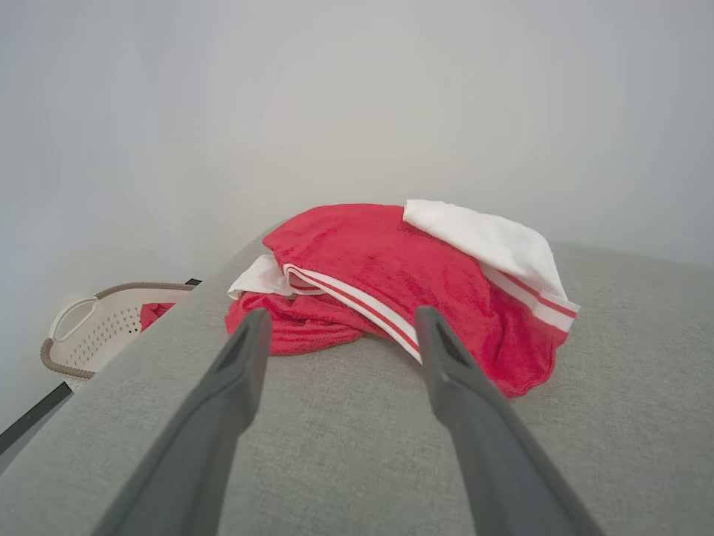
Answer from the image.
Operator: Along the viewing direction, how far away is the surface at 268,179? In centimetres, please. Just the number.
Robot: 71.1
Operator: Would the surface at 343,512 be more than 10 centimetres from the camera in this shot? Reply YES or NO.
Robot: YES
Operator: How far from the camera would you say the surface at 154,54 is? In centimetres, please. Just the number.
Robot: 63.1
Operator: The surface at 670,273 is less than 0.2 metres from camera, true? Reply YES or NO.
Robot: NO
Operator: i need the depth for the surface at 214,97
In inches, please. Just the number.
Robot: 25.6
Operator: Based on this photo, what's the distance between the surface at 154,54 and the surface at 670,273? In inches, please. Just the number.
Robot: 32.6
